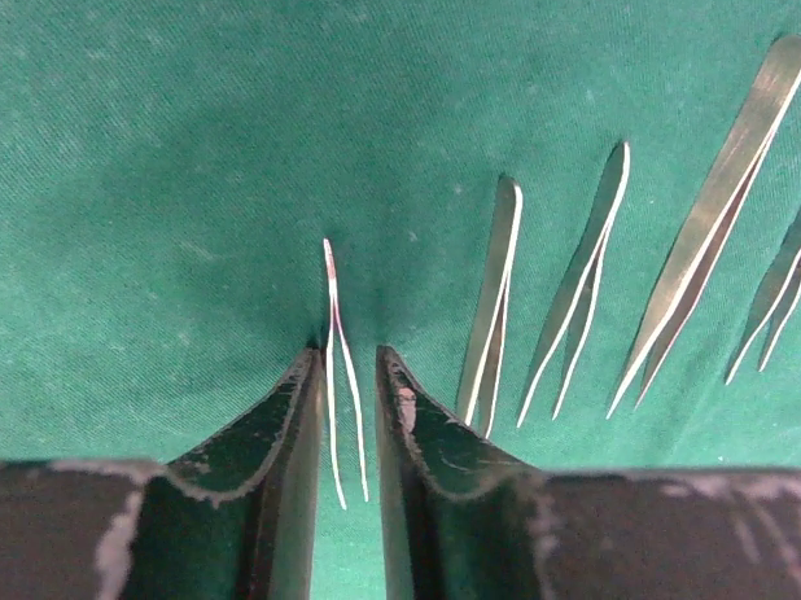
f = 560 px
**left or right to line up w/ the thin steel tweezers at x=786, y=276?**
right

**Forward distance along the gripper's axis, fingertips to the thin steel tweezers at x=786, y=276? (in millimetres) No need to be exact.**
44mm

